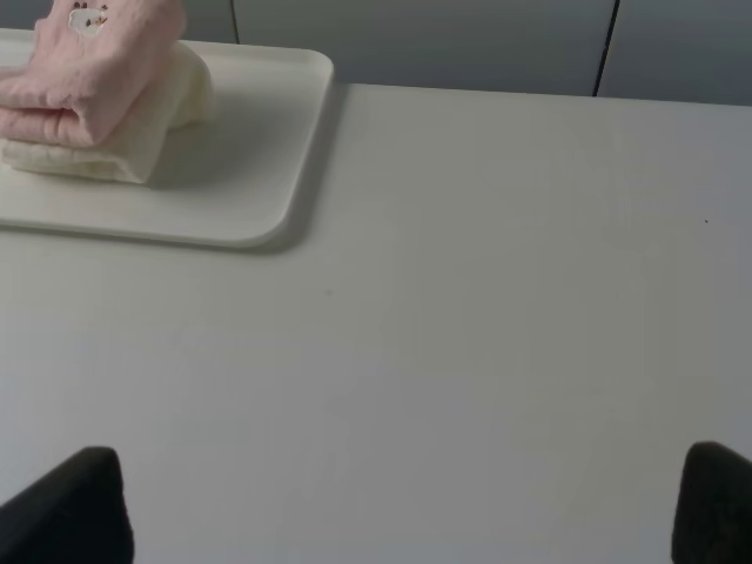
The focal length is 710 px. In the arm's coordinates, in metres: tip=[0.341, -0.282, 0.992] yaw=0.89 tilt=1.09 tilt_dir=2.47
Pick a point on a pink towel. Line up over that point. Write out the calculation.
Pink towel: pixel (100, 49)
Spot straight below the gripper: below the image
Offset right in the image ~ -0.174 m
Offset up in the image ~ 0.365 m
Image right, in the arm's axes = (cos(yaw), sin(yaw)) = (cos(0.89), sin(0.89)) = (0.629, 0.777)
Image up, in the arm's axes = (-sin(yaw), cos(yaw)) = (-0.777, 0.629)
Move = offset right * image right + offset up * image up = -0.174 * (0.629, 0.777) + 0.365 * (-0.777, 0.629) = (-0.393, 0.094) m
Target = tip + move = (0.341, -0.282) + (-0.393, 0.094) = (-0.052, -0.188) m
Length of the move = sqrt((-0.393)**2 + 0.094**2) = 0.404 m
Lined up before the move (within 0.02 m)? 0.404 >= 0.02, so no
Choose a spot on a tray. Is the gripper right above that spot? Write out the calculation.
Tray: pixel (223, 187)
Spot straight below the gripper: below the image
Offset right in the image ~ -0.110 m
Offset up in the image ~ 0.344 m
Image right, in the arm's axes = (cos(yaw), sin(yaw)) = (cos(0.89), sin(0.89)) = (0.629, 0.777)
Image up, in the arm's axes = (-sin(yaw), cos(yaw)) = (-0.777, 0.629)
Move = offset right * image right + offset up * image up = -0.110 * (0.629, 0.777) + 0.344 * (-0.777, 0.629) = (-0.336, 0.131) m
Target = tip + move = (0.341, -0.282) + (-0.336, 0.131) = (0.005, -0.151) m
Length of the move = sqrt((-0.336)**2 + 0.131**2) = 0.361 m
Lined up (within 0.02 m)? 0.361 >= 0.02, so no
